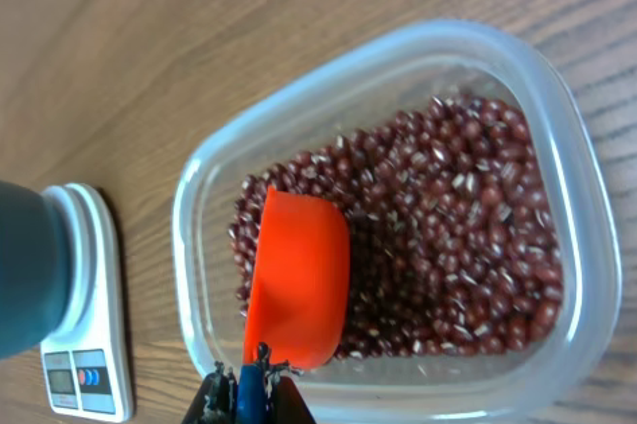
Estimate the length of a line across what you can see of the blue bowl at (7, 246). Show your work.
Actual size ≈ 13.9 cm
Edges: (8, 183), (8, 356)
Size in pixels = 356 - 183 = 173 px
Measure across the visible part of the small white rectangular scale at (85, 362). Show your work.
Actual size ≈ 21.1 cm
Edges: (67, 185), (91, 418)
Size in pixels = √((91 - 67)² + (418 - 185)²) = 234 px
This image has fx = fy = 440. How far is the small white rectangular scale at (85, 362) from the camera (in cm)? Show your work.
Distance = focal length × actual size / size in pixels = 440 × 21.1 / 234 = 39.7 cm
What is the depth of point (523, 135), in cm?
13.3
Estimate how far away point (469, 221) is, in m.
0.151
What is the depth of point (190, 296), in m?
0.198
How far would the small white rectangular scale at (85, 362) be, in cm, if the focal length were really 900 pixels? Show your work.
Distance = focal length × actual size / size in pixels = 900 × 21.1 / 234 = 81.2 cm
